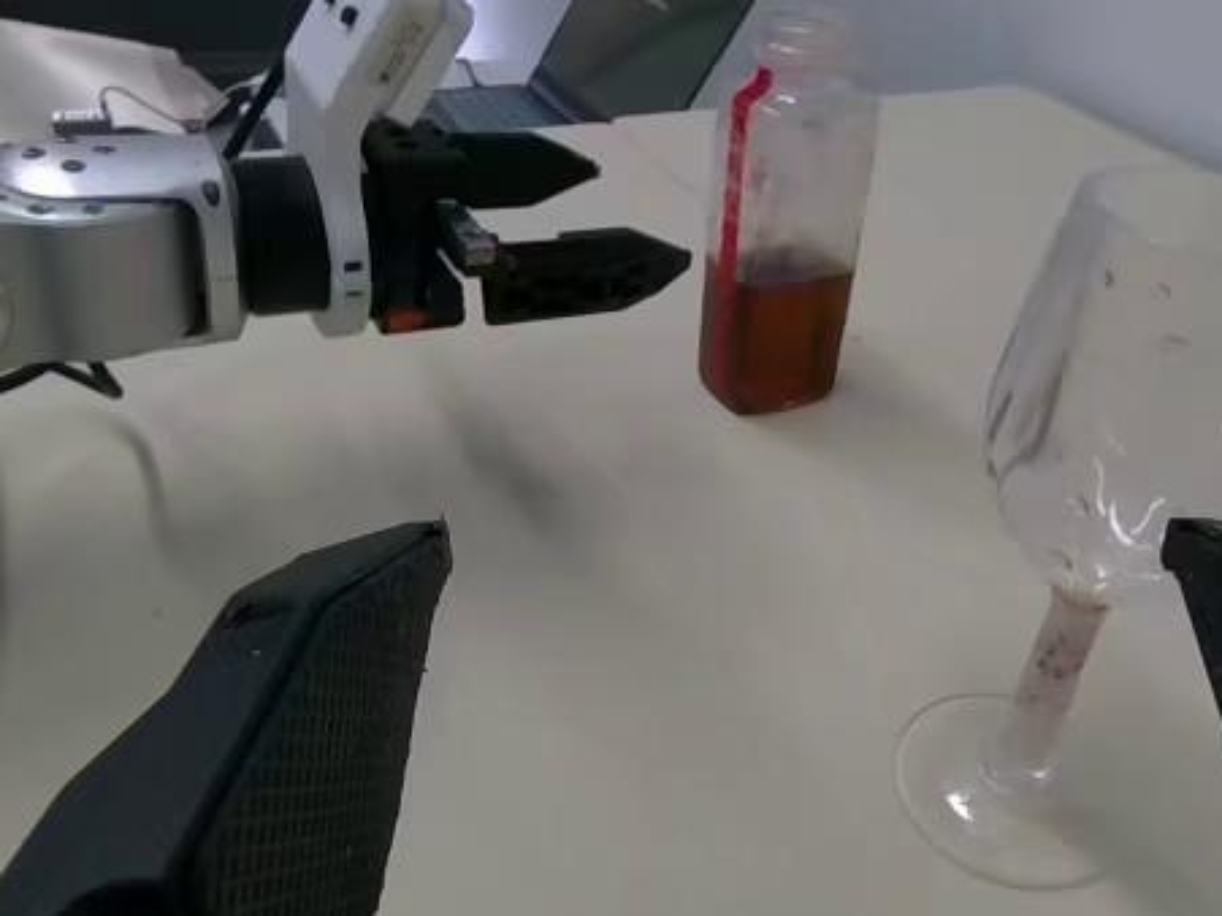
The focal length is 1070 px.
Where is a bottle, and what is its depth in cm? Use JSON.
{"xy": [797, 142], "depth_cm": 38.4}
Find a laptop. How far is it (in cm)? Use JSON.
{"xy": [657, 9], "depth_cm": 108.0}
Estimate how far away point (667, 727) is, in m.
0.314
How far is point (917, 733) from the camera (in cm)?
31.6
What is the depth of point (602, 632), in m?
0.343
